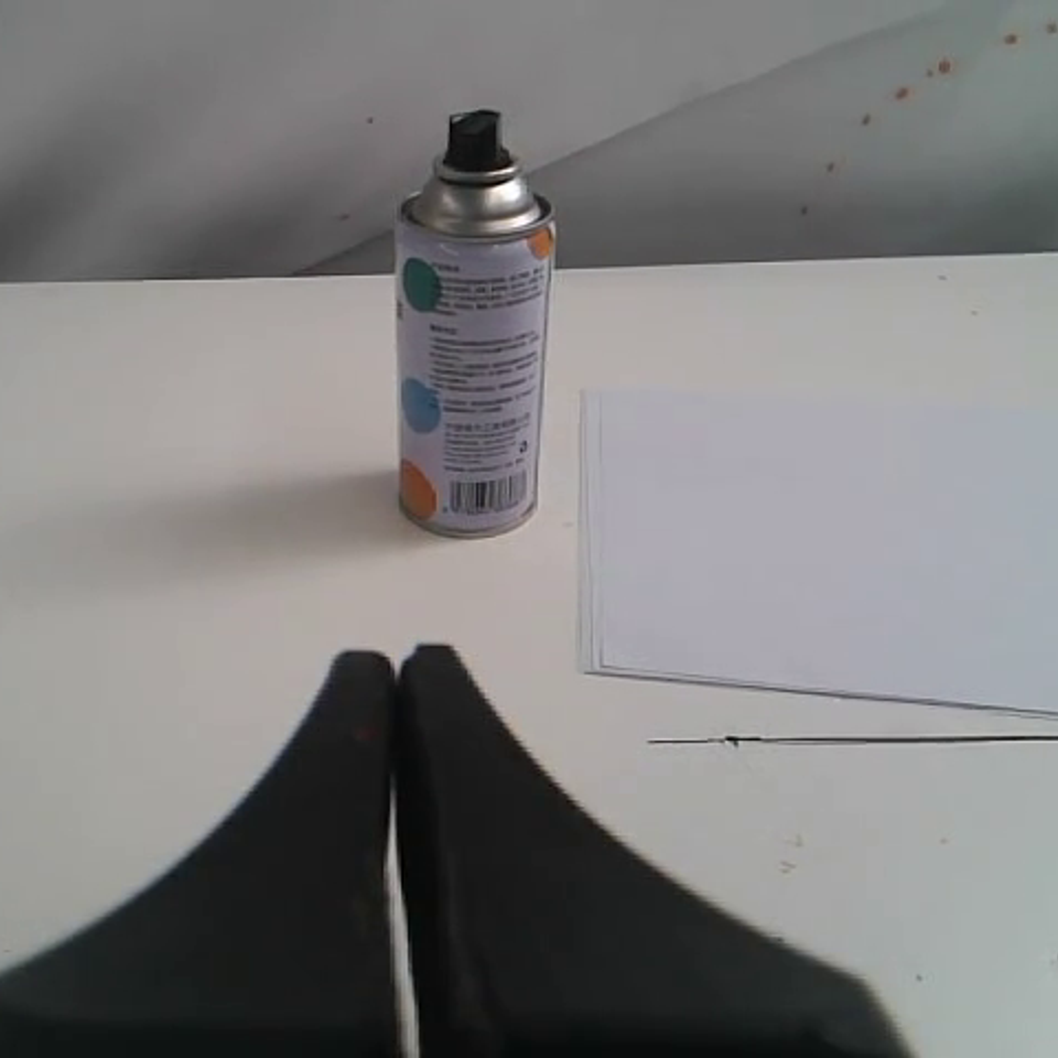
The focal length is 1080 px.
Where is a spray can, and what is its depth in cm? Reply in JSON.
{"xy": [477, 364], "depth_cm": 40.8}
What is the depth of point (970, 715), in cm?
36.6
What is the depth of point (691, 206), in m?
0.78
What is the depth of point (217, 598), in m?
0.43
